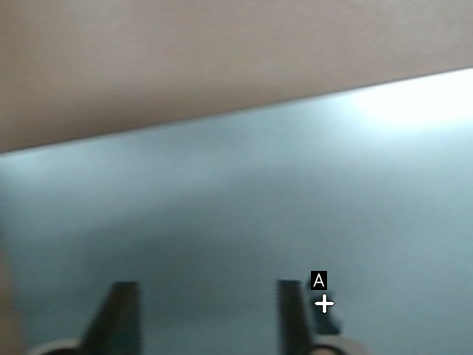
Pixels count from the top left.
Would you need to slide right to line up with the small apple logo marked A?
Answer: Yes.
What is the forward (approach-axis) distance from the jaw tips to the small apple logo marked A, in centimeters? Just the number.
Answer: 11.5
